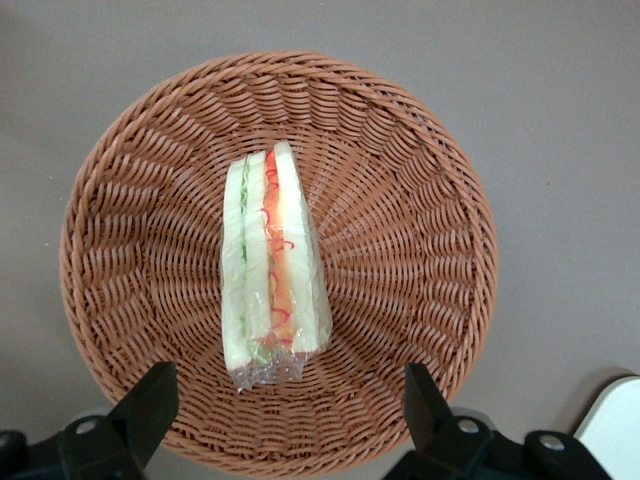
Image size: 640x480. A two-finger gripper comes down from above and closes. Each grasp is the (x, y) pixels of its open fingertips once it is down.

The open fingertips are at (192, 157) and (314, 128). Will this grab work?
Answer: No

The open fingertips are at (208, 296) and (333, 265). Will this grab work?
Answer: Yes

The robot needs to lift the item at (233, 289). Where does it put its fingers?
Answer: [[203, 262], [333, 235]]

